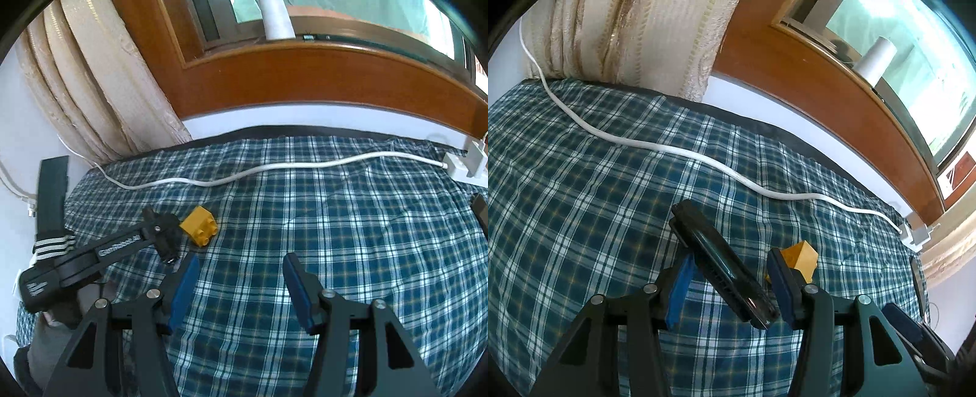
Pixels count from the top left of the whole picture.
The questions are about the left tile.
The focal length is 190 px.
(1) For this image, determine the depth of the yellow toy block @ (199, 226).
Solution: 18.6 centimetres
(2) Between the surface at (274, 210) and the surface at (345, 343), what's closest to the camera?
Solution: the surface at (345, 343)
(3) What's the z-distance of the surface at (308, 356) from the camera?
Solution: 10.8 centimetres
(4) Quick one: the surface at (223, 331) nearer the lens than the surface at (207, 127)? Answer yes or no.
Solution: yes
